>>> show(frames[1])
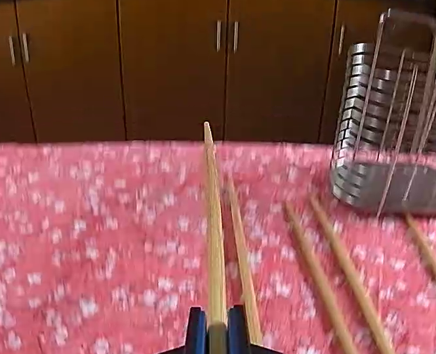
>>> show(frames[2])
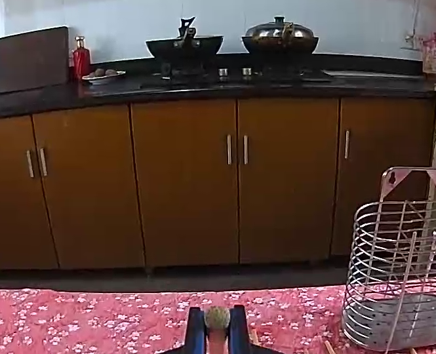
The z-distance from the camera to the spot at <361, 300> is forty centimetres.
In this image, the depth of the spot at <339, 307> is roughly forty-one centimetres.
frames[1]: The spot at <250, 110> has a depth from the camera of one hundred forty-six centimetres.
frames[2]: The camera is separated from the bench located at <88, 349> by thirty-six centimetres.
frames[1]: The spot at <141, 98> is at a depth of one hundred forty-one centimetres.
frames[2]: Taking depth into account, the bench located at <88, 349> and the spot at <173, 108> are one hundred seven centimetres apart.
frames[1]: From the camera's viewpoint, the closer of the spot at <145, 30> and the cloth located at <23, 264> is the cloth located at <23, 264>.
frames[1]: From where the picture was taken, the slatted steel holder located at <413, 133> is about thirty-one centimetres away.
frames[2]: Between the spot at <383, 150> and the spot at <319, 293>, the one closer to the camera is the spot at <319, 293>.
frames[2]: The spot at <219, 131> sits one hundred thirty-nine centimetres from the camera.
